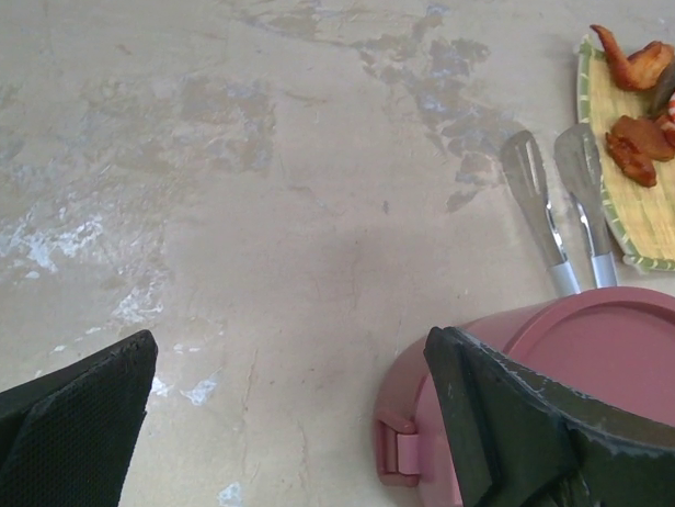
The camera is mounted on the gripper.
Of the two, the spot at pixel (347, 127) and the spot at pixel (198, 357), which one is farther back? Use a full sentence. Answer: Of the spot at pixel (347, 127) and the spot at pixel (198, 357), the one farther from the camera is the spot at pixel (347, 127).
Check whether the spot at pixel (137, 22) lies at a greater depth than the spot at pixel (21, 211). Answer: yep
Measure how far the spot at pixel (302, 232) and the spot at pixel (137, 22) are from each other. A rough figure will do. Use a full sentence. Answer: The real-world distance between the spot at pixel (302, 232) and the spot at pixel (137, 22) is approximately 22 centimetres.
